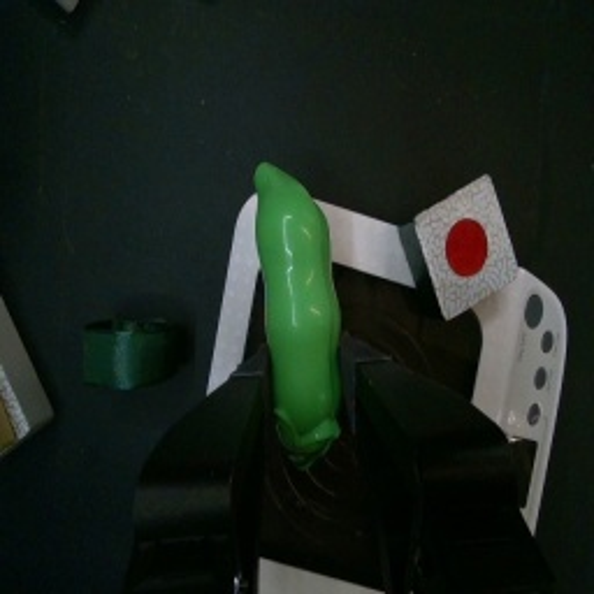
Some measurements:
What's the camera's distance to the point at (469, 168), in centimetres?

Approx. 18.0 cm.

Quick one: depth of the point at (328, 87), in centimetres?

Approx. 17.9 cm.

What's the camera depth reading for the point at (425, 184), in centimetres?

Approx. 18.1 cm.

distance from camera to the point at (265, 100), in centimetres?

Approx. 17.9 cm.

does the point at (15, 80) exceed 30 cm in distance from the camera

No.

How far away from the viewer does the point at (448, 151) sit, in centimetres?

Approx. 18.0 cm.

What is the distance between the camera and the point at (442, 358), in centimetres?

Approx. 17.5 cm.

